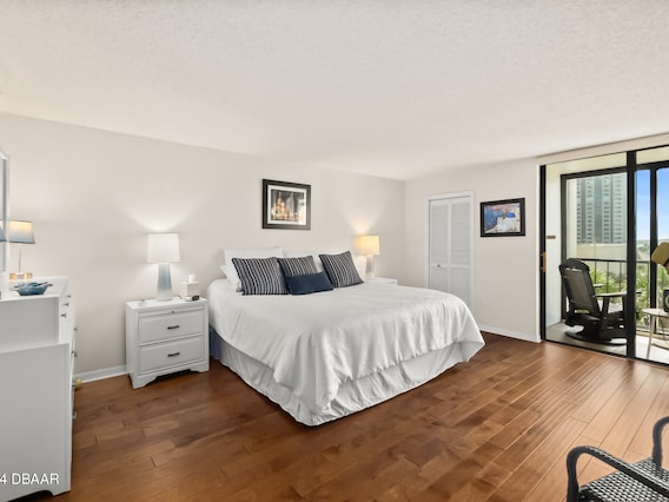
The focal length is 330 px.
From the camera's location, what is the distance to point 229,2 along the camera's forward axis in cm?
151

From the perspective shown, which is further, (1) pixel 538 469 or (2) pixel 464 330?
(2) pixel 464 330

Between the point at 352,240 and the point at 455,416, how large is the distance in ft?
10.3

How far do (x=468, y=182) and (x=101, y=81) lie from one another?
4.42 m

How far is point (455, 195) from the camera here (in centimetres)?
507

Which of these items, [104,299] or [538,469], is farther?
[104,299]

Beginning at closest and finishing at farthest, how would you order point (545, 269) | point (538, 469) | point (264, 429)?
point (538, 469) → point (264, 429) → point (545, 269)

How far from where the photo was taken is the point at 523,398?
2671mm

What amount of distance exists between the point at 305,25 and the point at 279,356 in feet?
6.52

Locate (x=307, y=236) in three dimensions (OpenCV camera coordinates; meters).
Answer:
(-0.36, -0.20, 4.66)

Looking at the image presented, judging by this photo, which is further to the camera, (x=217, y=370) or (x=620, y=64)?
(x=217, y=370)

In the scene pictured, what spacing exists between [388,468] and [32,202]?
3476mm

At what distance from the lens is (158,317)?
305 cm

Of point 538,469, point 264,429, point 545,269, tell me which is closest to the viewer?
point 538,469

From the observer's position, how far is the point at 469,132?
3.25 metres

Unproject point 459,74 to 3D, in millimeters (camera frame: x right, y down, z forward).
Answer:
(806, -1129, 2122)

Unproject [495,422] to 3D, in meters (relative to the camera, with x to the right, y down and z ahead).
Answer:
(1.13, 1.20, 2.32)

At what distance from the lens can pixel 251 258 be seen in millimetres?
3705

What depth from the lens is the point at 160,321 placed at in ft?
10.0

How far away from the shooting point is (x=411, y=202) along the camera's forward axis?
18.9ft

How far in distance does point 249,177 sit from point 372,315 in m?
2.48

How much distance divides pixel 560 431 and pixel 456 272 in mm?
3068

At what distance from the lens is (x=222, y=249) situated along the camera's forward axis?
3.94 meters
